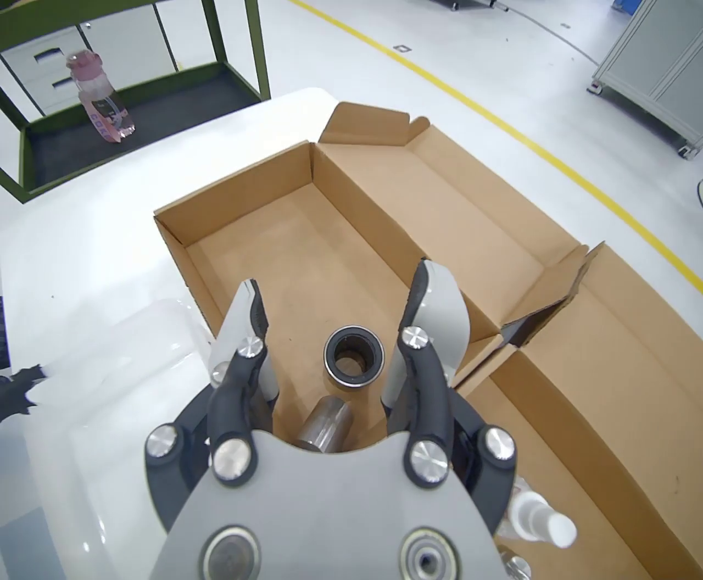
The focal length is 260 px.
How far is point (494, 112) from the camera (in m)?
1.586
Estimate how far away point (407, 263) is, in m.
0.299
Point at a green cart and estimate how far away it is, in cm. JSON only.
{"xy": [137, 115], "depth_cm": 76.0}
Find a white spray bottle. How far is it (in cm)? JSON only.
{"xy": [541, 521], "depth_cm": 12.1}
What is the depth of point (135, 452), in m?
0.243
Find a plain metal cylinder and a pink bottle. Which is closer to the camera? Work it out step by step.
Plain metal cylinder: pixel (326, 420), depth ≈ 22.2 cm
Pink bottle: pixel (102, 104), depth ≈ 64.1 cm
Depths: 22.2 < 64.1
Closer to the camera: plain metal cylinder
